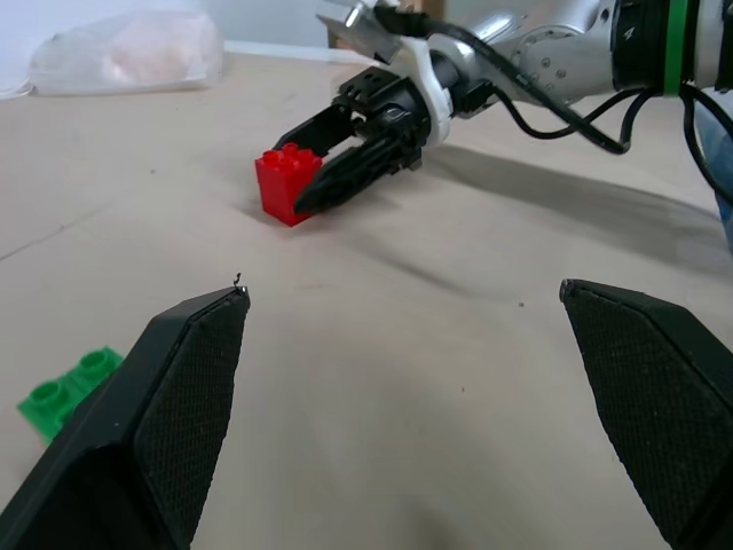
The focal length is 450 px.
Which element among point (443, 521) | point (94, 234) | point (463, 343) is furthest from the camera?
point (94, 234)

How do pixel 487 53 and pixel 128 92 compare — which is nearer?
pixel 487 53

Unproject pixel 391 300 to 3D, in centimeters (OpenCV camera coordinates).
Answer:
(1.3, 1.2, 23.5)

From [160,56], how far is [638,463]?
66.1cm

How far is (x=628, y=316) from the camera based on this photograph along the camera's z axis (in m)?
0.08

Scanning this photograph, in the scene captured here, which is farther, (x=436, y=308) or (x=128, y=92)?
(x=128, y=92)

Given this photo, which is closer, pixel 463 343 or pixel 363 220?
pixel 463 343

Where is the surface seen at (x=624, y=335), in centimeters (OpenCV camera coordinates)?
(4.5, 1.0, 7.8)

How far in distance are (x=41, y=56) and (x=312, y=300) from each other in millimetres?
595

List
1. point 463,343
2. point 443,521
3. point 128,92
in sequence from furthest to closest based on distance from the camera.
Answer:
point 128,92 > point 463,343 > point 443,521

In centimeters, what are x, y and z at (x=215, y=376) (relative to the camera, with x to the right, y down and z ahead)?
(-2.7, 1.8, 8.1)

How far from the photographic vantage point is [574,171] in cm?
35.7

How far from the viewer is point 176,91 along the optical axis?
0.57 metres

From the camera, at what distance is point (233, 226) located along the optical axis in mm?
301

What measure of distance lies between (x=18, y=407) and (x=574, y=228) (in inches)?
11.71

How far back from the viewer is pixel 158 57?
56.9 cm

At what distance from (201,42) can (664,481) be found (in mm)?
665

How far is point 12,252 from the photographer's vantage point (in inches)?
10.70

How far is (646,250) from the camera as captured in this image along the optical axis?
0.890 feet

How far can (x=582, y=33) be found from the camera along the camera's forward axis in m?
0.27

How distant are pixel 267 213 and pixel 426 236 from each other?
0.361 feet

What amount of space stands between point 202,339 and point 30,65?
712 mm

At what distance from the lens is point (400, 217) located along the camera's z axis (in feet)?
0.99
